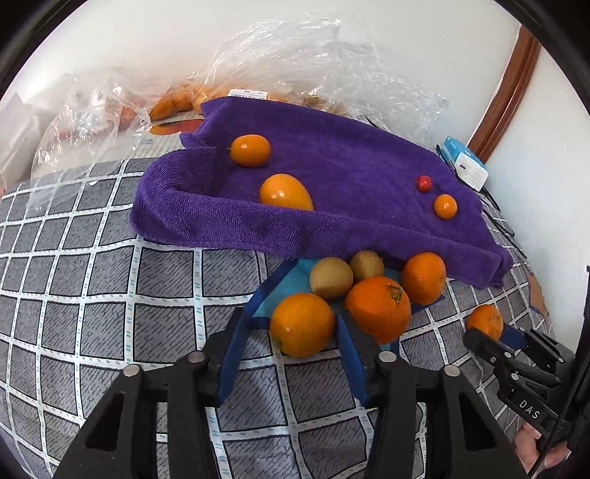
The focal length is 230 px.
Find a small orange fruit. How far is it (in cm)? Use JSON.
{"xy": [302, 321], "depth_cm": 10.6}
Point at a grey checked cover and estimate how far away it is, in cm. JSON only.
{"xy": [150, 313], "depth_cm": 10.8}
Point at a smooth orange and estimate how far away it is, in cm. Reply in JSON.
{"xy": [424, 272], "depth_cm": 13.9}
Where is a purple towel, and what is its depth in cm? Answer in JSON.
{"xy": [359, 173], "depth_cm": 23.4}
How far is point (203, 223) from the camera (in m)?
0.12
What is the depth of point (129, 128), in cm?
16.4
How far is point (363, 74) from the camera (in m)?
0.28
